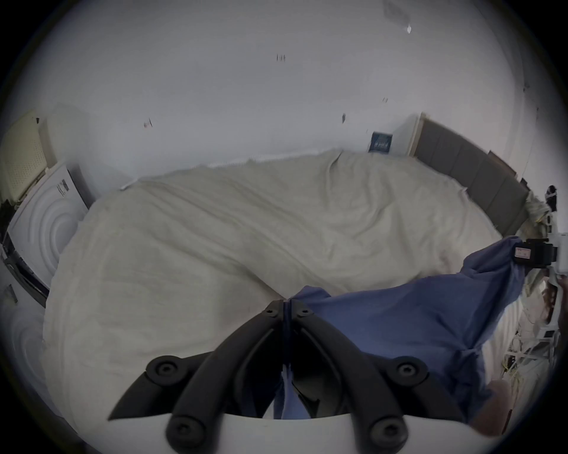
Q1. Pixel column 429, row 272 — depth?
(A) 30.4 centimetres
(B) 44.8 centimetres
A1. A

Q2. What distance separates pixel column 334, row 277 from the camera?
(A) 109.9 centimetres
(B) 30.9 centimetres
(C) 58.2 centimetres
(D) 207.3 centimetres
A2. B

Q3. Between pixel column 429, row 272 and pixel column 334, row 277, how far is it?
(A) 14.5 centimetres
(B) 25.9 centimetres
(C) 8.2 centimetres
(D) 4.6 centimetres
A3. B

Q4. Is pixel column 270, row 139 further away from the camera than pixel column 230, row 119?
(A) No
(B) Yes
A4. B

